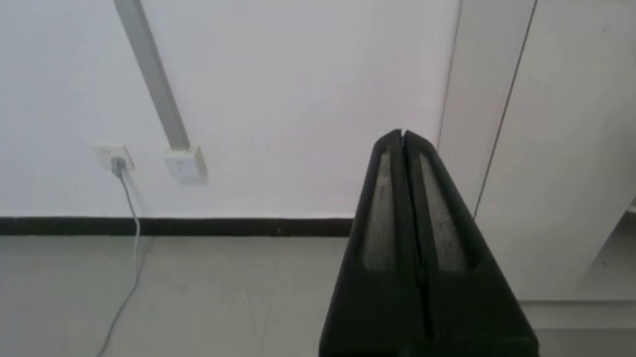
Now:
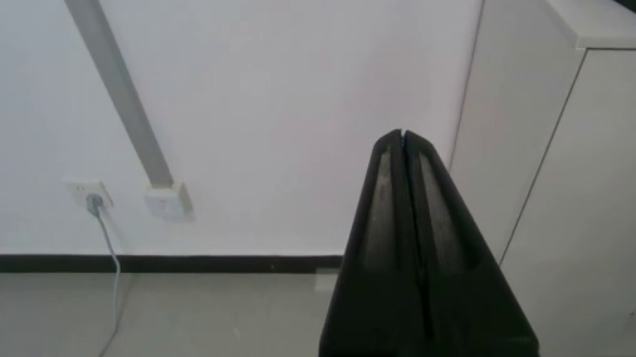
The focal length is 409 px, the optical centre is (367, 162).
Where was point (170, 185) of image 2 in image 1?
[187, 147]
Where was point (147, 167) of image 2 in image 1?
[168, 130]
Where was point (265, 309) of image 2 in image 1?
[273, 266]
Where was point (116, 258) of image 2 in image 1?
[137, 220]
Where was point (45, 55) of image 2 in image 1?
[83, 25]
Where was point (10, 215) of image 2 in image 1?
[41, 178]
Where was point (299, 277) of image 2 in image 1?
[304, 238]
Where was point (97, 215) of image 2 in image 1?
[120, 177]
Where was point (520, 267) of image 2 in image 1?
[498, 201]
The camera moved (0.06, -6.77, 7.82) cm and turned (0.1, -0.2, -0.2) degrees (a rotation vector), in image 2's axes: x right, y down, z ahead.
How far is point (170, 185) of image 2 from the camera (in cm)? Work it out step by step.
Match in image 1: (187, 147)
Lens distortion: small
With the camera's turn undone = (187, 147) rotated by (-0.1, 0.2, 0.2) degrees = (189, 147)
Shift in y = 147 - 185 = -38 px
Pixels from centre = 147 - 162 = -15 px
Depth = (focal length * move down - pixels from centre * move ahead) / shift = (409 * (-6.77) - (-15) * 7.82) / (-38) = (-2768.93 - (-117.3)) / (-38) = -2651.63 / (-38) = 69.8 cm
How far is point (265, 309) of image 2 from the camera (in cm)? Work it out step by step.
Match in image 1: (273, 266)
Lens distortion: small
With the camera's turn undone = (273, 266) rotated by (-0.1, 0.2, 0.2) degrees = (274, 266)
Shift in y = 266 - 309 = -43 px
Pixels from centre = 266 - 162 = 104 px
Depth = (focal length * move down - pixels from centre * move ahead) / shift = (409 * (-6.77) - 104 * 7.82) / (-43) = (-2768.93 - 813.28) / (-43) = -3582.21 / (-43) = 83.3 cm
